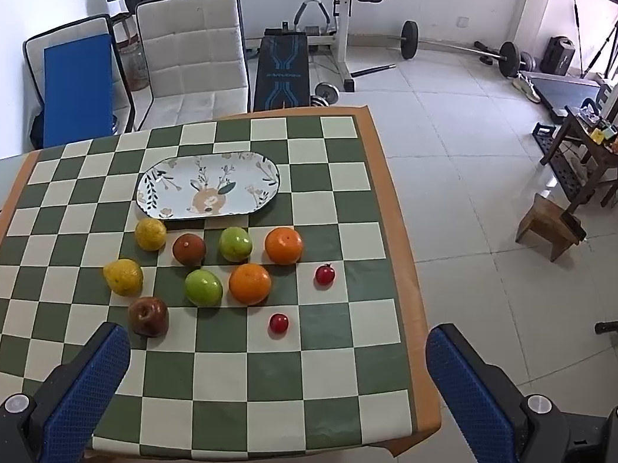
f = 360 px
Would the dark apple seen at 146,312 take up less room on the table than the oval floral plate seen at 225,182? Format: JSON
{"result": "yes"}
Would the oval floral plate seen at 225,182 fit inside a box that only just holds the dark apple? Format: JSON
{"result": "no"}
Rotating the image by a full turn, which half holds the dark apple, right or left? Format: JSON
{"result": "left"}
